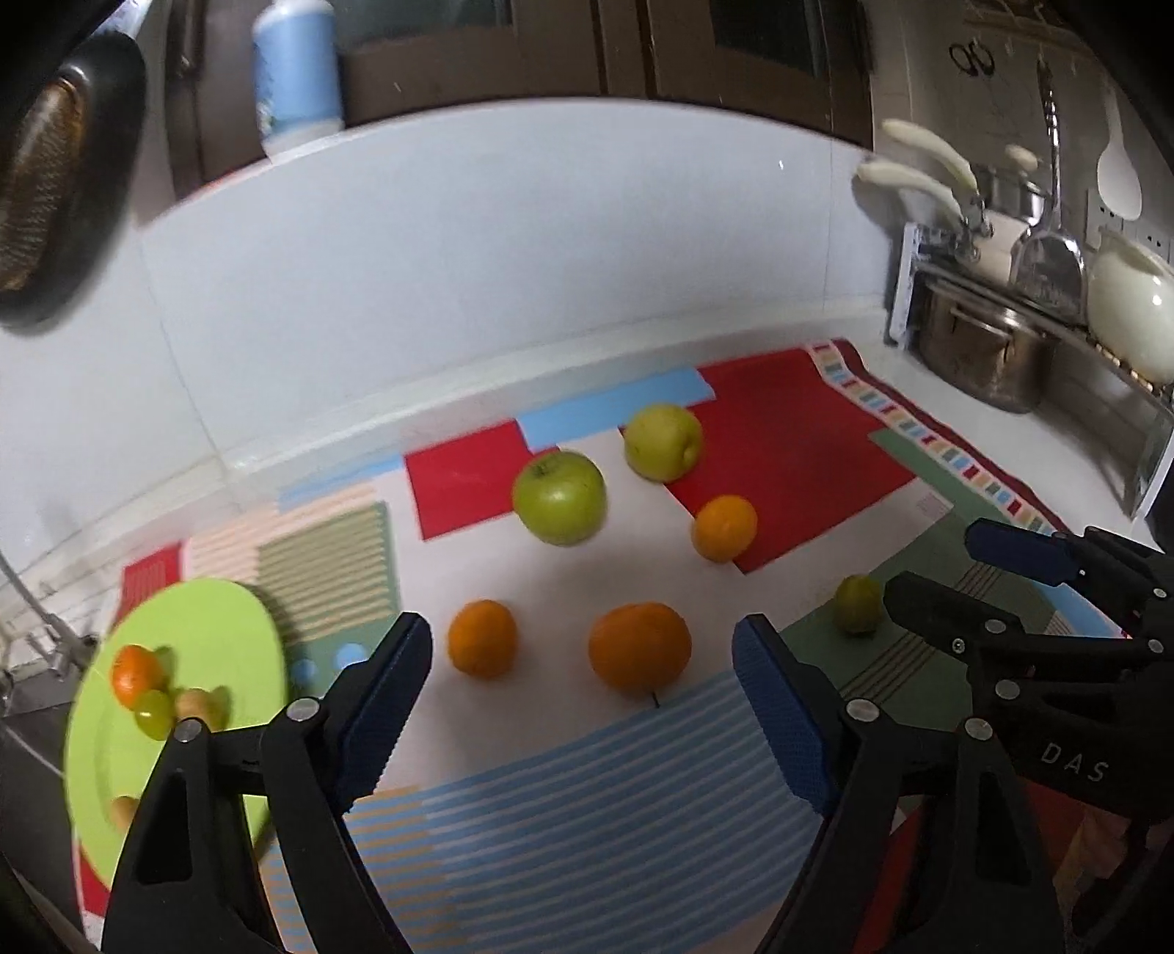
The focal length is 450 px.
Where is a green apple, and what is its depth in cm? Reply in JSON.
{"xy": [560, 494], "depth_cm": 22.5}
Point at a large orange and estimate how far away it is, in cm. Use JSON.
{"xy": [642, 643], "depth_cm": 16.1}
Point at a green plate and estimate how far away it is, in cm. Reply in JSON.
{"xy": [213, 630], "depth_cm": 19.4}
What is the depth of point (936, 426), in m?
0.313
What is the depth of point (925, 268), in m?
0.353
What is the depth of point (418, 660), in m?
0.101
